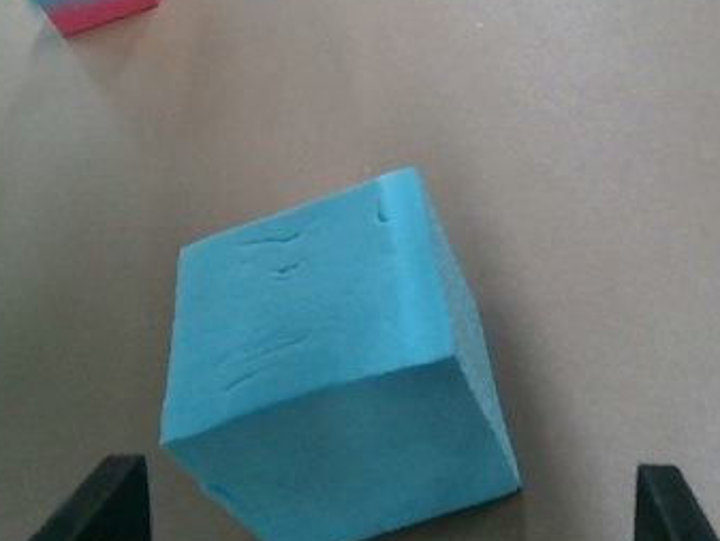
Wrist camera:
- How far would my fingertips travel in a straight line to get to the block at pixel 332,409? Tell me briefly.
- Around 1.9 centimetres to the block at pixel 332,409.
